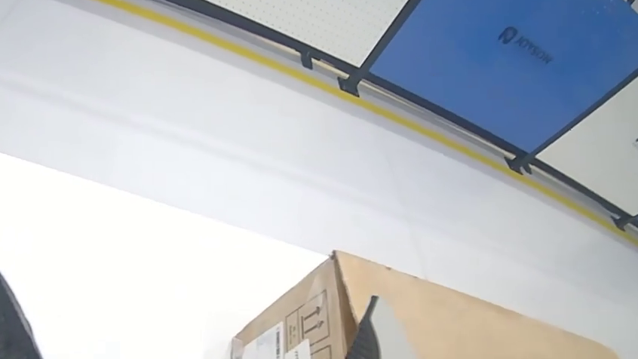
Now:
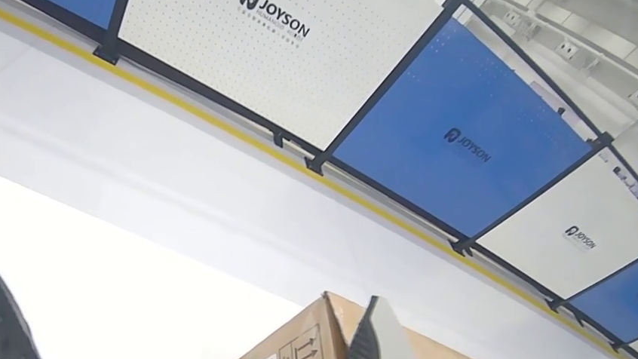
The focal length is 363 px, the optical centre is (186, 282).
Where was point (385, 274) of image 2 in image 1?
[430, 203]
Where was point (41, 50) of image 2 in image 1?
out of view
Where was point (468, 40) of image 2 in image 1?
out of view
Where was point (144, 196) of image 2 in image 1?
[162, 142]
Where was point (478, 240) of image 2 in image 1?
[538, 156]
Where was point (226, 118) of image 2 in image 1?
[247, 42]
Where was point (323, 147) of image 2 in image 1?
[358, 63]
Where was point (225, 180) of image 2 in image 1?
[250, 114]
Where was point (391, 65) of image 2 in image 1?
out of view
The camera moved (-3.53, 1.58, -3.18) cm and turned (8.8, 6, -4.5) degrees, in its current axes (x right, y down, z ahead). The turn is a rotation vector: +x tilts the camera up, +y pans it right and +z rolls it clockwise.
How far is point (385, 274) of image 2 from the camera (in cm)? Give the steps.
Match in image 1: (430, 203)
Lens distortion: small
With the camera's turn undone = (430, 203) rotated by (-8.8, -6, 4.5) degrees = (378, 279)
Shift in x = 378 - 385 = -7 px, too small to triangulate
Depth by eye ≈ 203.3 cm
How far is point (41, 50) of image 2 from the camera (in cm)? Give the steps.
Match in image 1: out of view, so can't triangulate
Depth by eye ≈ 177.2 cm
